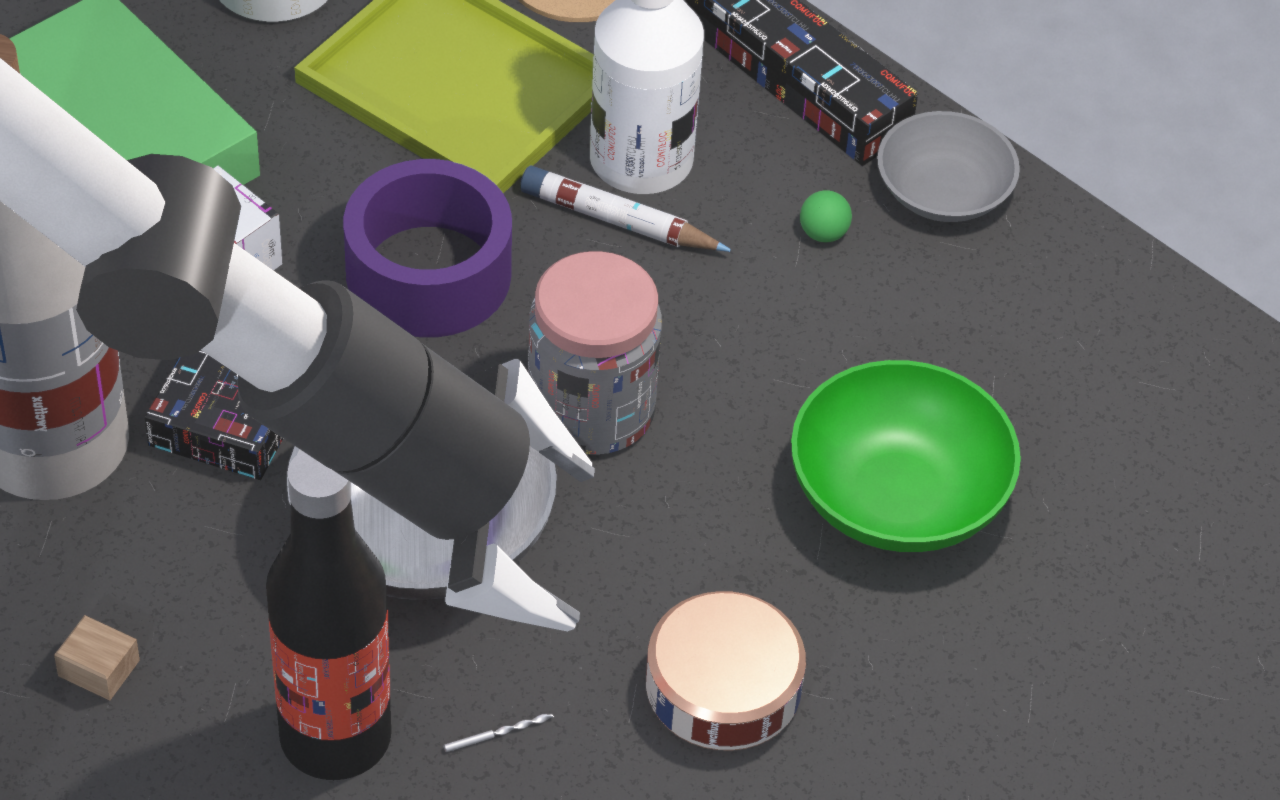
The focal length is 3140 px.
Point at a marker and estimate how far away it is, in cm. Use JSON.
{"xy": [615, 210], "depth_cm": 190.2}
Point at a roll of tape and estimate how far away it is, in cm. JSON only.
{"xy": [429, 206], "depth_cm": 189.3}
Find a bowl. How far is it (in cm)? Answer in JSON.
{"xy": [905, 455], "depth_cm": 180.8}
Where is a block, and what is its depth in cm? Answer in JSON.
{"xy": [97, 657], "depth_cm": 167.6}
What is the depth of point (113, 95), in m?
1.909
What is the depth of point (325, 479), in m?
1.497
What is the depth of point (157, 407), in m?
1.777
